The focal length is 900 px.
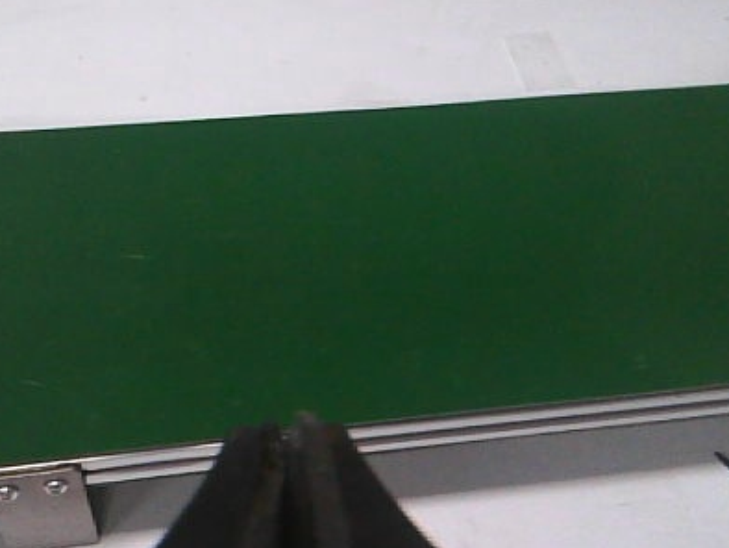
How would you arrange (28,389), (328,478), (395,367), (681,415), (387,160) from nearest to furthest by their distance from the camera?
1. (328,478)
2. (28,389)
3. (395,367)
4. (681,415)
5. (387,160)

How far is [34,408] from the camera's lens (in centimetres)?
29.6

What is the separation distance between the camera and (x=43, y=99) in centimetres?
47.0

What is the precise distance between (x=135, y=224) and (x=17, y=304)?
0.06m

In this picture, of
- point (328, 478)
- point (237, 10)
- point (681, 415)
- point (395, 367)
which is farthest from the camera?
point (237, 10)

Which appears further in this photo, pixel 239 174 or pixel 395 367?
pixel 239 174

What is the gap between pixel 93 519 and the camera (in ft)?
1.07

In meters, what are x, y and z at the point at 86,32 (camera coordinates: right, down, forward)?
(-0.157, -0.137, 0.504)

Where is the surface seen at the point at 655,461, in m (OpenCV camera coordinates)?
(0.122, 0.079, 0.398)

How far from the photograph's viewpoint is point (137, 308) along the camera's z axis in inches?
12.79

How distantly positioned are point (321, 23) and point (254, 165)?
19.2cm

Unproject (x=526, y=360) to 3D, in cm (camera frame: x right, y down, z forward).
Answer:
(5.8, 3.1, 33.4)

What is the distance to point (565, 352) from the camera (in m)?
0.34

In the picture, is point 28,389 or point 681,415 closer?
point 28,389

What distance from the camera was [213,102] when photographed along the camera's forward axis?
0.48 metres

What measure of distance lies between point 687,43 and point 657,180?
0.21 m

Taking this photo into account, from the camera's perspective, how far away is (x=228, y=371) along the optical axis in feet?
1.03

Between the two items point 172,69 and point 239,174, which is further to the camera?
point 172,69

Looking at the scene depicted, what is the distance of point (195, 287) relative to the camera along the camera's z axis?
334mm

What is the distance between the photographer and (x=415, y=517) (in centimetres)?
36.7

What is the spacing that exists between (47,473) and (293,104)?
0.872ft

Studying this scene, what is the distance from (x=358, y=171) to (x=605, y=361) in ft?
0.40

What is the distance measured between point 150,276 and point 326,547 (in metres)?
0.26
